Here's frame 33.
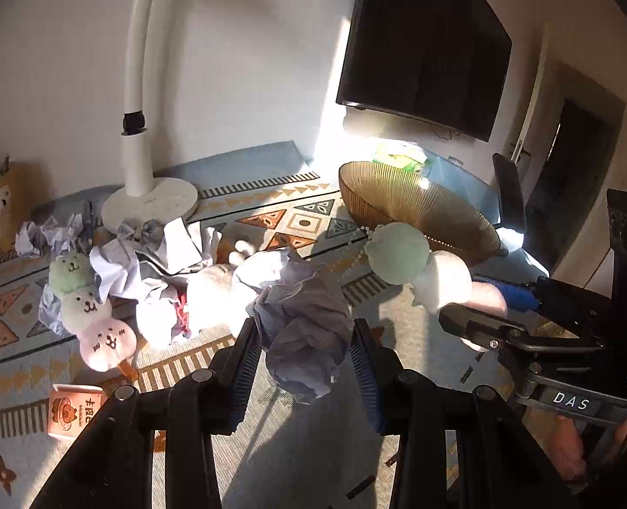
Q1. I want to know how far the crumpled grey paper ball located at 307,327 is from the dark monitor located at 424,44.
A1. About 67.8 centimetres.

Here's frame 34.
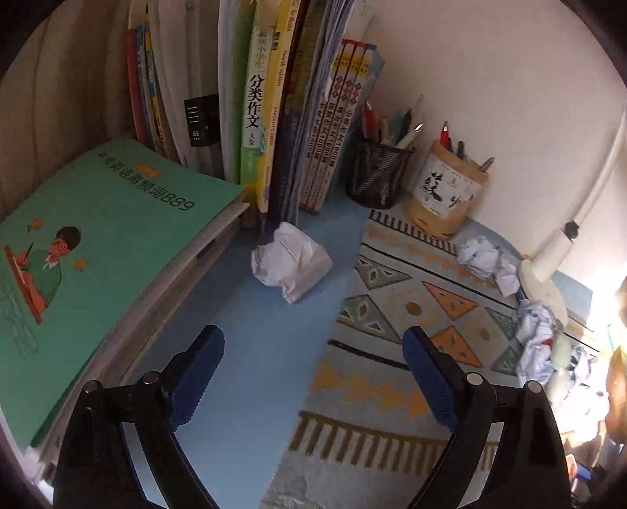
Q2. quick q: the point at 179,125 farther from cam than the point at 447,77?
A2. No.

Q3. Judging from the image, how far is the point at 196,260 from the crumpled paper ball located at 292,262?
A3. About 7.5 centimetres.

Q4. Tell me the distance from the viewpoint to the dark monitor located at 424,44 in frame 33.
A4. About 44.3 centimetres.

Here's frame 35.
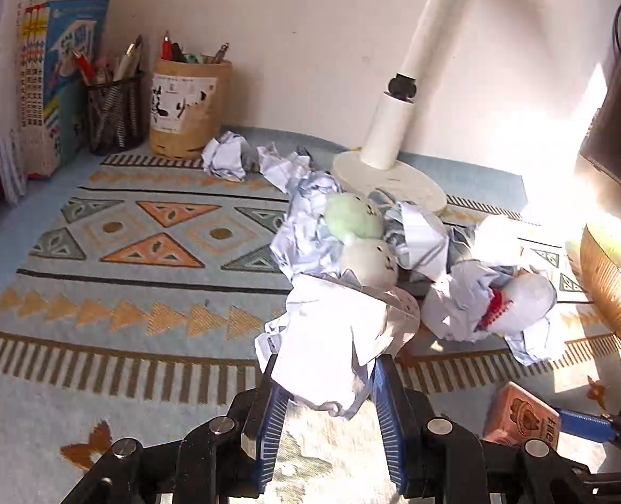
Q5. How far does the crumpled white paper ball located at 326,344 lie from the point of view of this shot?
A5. About 10.6 centimetres.

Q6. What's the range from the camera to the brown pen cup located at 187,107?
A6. About 32.5 centimetres.

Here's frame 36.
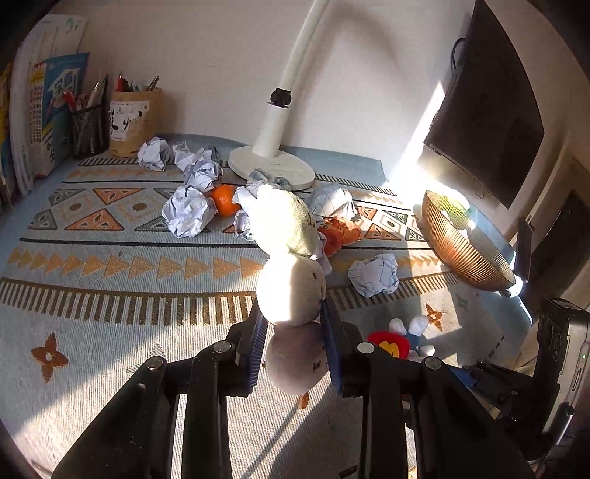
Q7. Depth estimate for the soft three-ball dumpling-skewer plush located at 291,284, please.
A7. About 9.6 centimetres.

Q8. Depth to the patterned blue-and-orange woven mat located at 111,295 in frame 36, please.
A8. About 14.0 centimetres.

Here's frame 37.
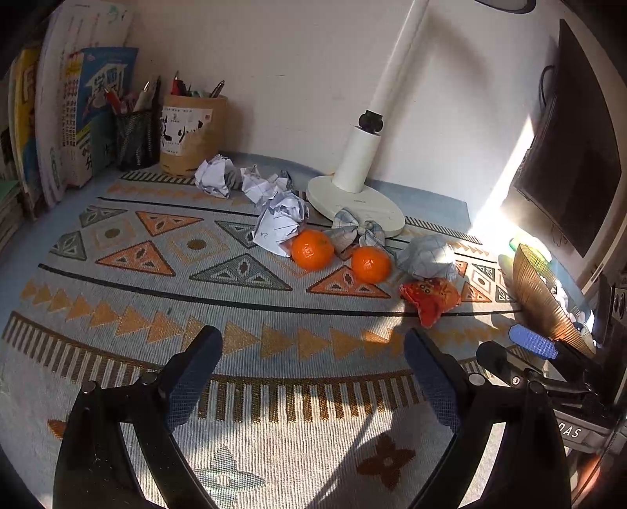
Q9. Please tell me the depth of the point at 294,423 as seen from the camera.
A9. About 12.0 centimetres.

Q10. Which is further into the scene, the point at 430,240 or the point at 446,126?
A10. The point at 446,126.

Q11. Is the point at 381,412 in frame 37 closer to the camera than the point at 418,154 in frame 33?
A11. Yes.

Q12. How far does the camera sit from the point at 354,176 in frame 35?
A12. About 38.3 centimetres.

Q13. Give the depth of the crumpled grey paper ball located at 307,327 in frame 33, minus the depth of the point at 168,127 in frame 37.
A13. -14.9 centimetres.

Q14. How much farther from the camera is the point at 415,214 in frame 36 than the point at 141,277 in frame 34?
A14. 35.4 centimetres.

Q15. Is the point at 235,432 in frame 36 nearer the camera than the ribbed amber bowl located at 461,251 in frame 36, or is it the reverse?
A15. The point at 235,432 in frame 36.

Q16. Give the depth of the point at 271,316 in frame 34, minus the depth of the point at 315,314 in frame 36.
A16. 8.1 centimetres.

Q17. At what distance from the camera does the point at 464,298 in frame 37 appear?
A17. About 26.6 centimetres.

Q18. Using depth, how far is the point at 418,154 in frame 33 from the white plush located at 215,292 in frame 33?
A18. About 60.8 centimetres.

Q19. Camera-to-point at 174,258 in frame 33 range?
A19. About 19.9 centimetres.

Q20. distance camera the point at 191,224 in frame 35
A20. About 27.3 centimetres.

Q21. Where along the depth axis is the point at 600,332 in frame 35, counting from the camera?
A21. About 28.5 centimetres.

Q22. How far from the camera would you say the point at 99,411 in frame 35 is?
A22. About 13.4 centimetres.

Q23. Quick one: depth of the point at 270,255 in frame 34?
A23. About 17.7 centimetres.

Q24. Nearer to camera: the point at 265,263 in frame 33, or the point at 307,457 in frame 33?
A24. The point at 265,263 in frame 33.

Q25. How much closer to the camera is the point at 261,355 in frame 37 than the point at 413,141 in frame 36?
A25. 38.4 centimetres.

